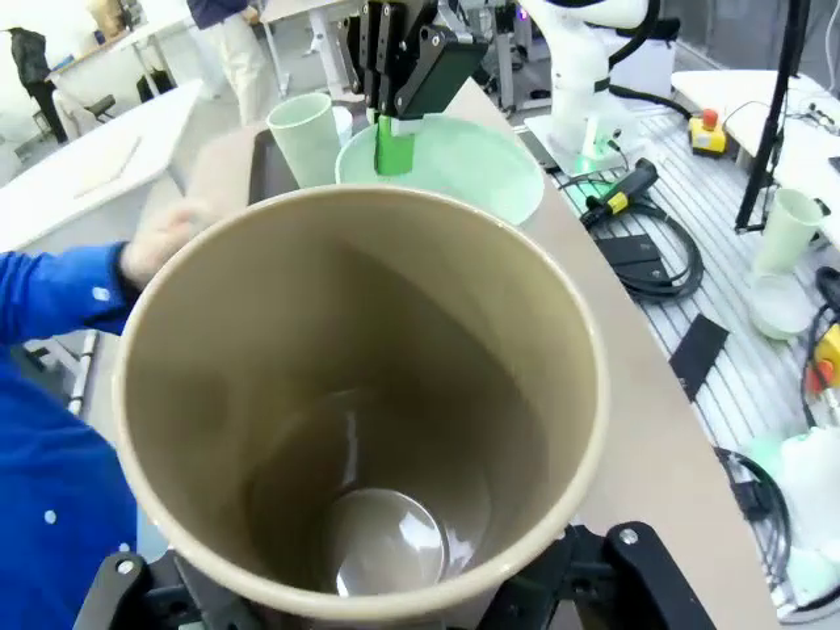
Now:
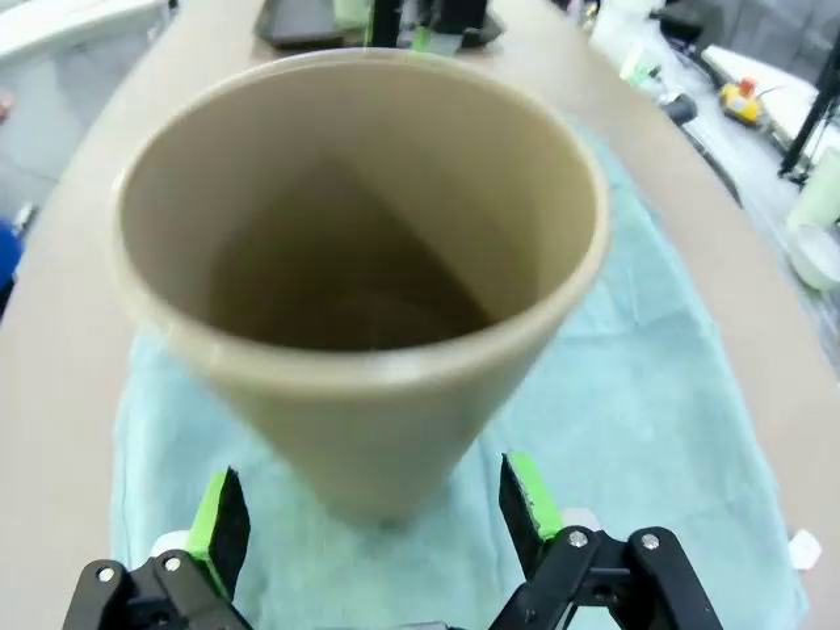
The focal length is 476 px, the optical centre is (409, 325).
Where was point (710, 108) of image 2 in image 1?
[678, 150]
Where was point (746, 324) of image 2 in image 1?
[634, 463]
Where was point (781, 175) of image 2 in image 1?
[738, 230]
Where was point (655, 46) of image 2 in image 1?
[610, 112]
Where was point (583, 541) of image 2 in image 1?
on the gripper
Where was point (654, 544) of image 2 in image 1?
on the gripper
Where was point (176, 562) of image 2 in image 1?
on the gripper
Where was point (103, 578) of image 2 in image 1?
on the gripper
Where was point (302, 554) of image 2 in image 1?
out of view
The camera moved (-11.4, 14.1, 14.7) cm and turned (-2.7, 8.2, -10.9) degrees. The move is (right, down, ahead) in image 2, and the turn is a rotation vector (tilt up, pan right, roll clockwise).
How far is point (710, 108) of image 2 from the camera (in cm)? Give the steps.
Same point in image 1: (678, 150)
Lens distortion: too large to triangulate
Depth by eye ~ 79.7 cm
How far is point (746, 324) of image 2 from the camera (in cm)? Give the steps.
Same point in image 1: (634, 463)
Lens distortion: too large to triangulate
Depth by eye ~ 27.9 cm
